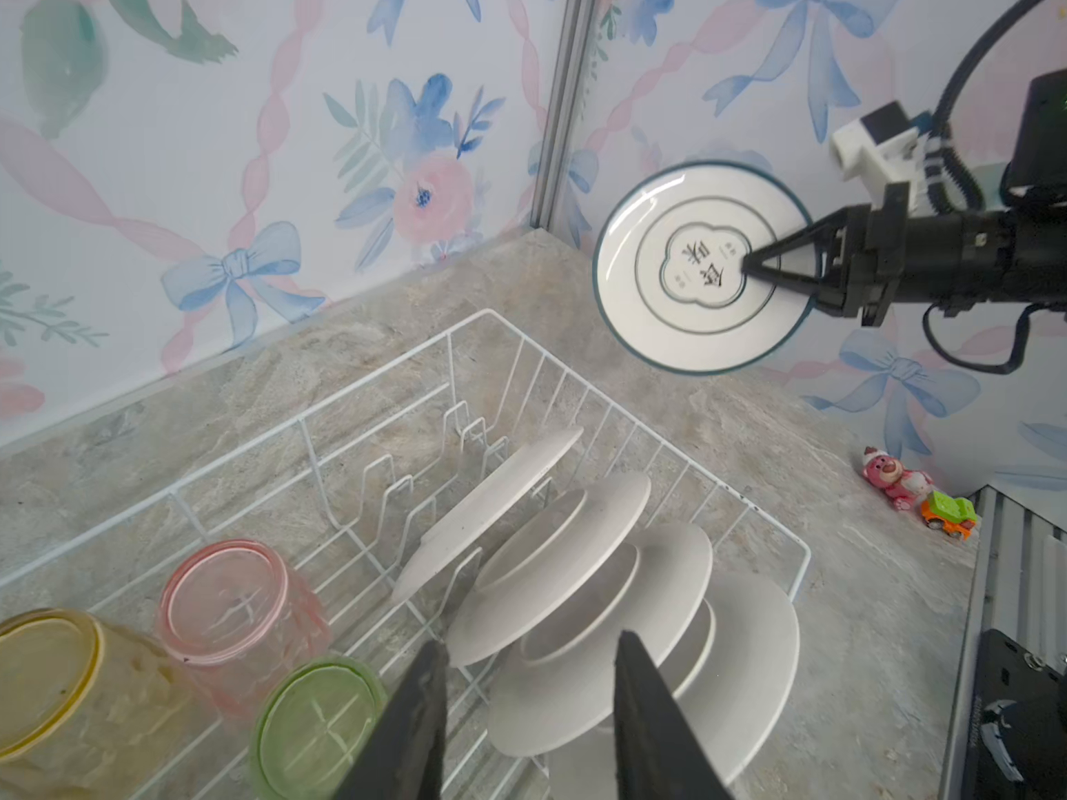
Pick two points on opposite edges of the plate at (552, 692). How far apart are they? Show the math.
Real span: about 16.5 cm
Edge pixels: (493, 743), (709, 540)
Apparent span = sqrt((709 - 493)^2 + (743 - 540)^2) = 296 px
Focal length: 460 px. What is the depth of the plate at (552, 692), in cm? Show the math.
Depth = focal length * real span / apparent span = 460 * 16.5 / 296 = 25.6 cm
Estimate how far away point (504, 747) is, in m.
0.254
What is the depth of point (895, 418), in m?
0.605
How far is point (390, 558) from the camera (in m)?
0.396
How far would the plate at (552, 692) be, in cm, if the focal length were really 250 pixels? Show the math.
Depth = focal length * real span / apparent span = 250 * 16.5 / 296 = 13.9 cm
